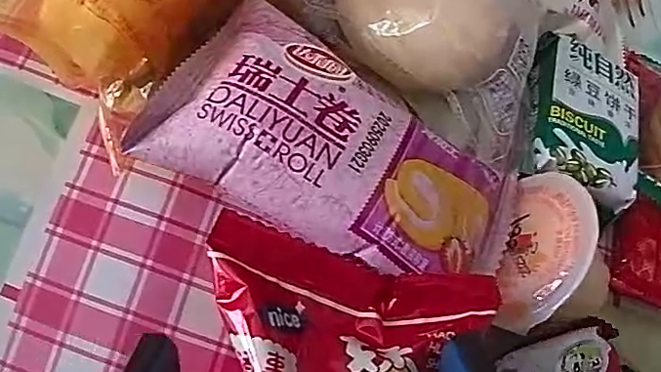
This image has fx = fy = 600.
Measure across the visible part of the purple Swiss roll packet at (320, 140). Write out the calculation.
True size: about 9.8 cm
Edge pixels: (176, 68), (500, 230)
Size in the image = sqrt((500 - 176)^2 + (230 - 68)^2) = 362 px
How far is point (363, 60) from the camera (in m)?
0.185
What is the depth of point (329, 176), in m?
0.139
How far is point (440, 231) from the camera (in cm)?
14.5
